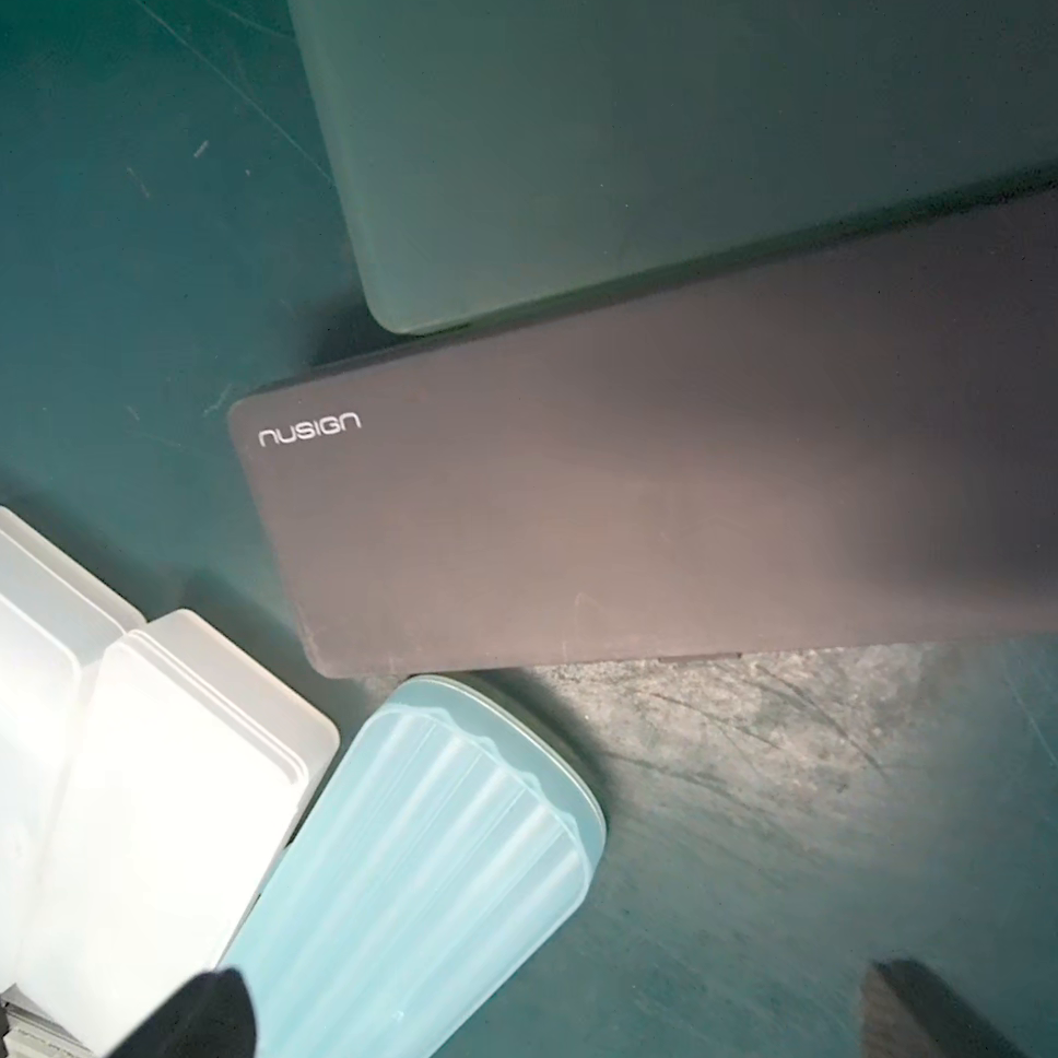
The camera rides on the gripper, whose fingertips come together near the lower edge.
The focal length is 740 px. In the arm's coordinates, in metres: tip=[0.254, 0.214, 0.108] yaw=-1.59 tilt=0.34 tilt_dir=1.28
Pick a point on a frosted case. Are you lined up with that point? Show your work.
Frosted case: pixel (629, 154)
Going straight down, the gripper lands at: (675, 675)
Gap right in the image: about -0.011 m
Gap up in the image: about 0.104 m
Image right, in the arm's axes = (cos(yaw), sin(yaw)) = (cos(-1.59), sin(-1.59)) = (-0.019, -1.000)
Image up, in the arm's axes = (-sin(yaw), cos(yaw)) = (1.000, -0.019)
Move = gap right * image right + gap up * image up = -0.011 * (-0.019, -1.000) + 0.104 * (1.000, -0.019) = (0.104, 0.009) m
Goal = tip + move = (0.254, 0.214) + (0.104, 0.009) = (0.358, 0.223) m
Length of the move = sqrt(0.104^2 + 0.009^2) = 0.104 m
Lined up (within 0.02 m)? 0.104 >= 0.02, so no
